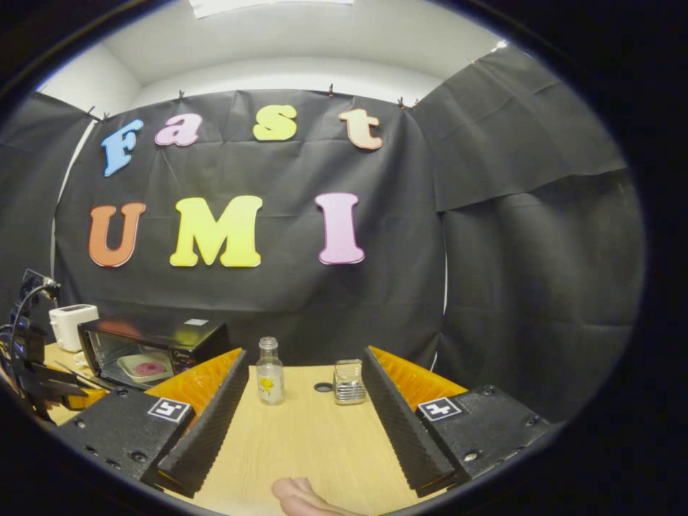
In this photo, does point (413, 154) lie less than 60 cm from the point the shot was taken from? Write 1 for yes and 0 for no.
0
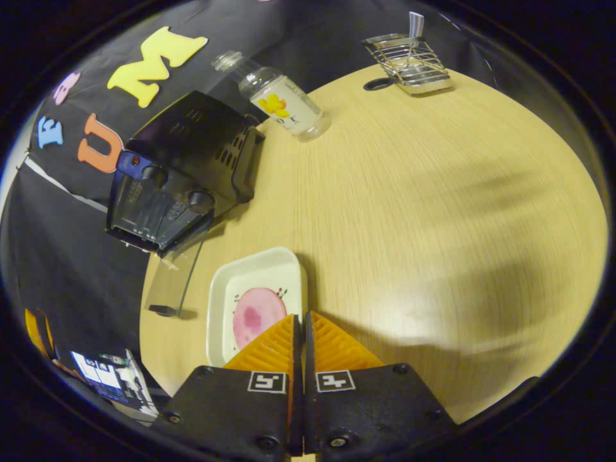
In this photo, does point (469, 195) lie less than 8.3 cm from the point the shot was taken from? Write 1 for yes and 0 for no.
0
